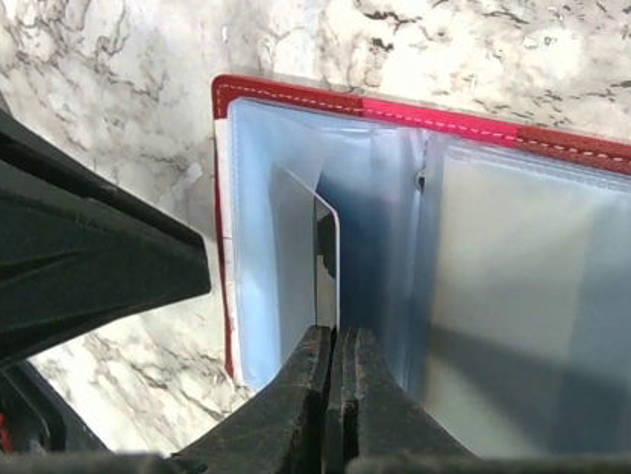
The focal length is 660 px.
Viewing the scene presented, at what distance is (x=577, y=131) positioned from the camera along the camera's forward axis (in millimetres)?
128

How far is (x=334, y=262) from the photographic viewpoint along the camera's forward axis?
0.491ft

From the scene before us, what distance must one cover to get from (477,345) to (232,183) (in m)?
0.091

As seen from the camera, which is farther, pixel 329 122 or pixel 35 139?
pixel 35 139

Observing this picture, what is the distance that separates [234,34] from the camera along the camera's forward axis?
0.658 ft

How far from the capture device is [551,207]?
4.87 inches

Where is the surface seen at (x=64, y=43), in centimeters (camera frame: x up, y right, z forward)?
(8.0, -10.3, 28.2)

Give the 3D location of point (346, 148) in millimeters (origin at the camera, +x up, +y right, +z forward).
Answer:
(22, 8, 164)

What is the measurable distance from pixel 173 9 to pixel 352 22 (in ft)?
0.265

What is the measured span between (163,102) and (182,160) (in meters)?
0.021

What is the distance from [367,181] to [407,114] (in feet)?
0.061

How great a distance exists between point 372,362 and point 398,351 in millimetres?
45

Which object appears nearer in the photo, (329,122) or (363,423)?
(363,423)

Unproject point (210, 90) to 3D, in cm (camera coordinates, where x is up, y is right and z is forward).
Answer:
(4.7, -3.3, 21.5)

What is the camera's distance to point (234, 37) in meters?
0.201

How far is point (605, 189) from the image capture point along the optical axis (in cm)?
11.6

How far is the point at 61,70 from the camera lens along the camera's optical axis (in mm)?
289

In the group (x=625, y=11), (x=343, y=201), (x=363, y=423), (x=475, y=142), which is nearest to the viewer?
(x=363, y=423)

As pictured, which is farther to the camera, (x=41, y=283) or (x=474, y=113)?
(x=41, y=283)

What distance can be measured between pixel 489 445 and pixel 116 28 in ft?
0.647

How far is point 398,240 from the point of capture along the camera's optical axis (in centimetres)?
15.6

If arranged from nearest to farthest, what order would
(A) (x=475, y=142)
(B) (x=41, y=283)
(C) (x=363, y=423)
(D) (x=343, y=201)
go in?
(C) (x=363, y=423)
(A) (x=475, y=142)
(D) (x=343, y=201)
(B) (x=41, y=283)

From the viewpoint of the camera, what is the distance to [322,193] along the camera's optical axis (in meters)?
0.170
